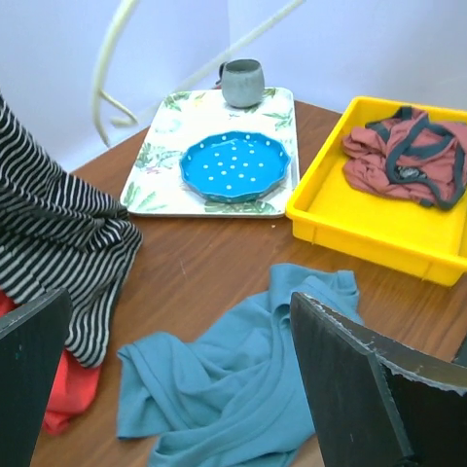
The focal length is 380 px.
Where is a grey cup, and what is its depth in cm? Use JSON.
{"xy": [242, 77], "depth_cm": 80.3}
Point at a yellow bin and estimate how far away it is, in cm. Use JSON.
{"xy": [359, 214], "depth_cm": 59.7}
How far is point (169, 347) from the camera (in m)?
0.436
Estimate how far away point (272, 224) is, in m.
0.603
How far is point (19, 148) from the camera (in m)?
0.360
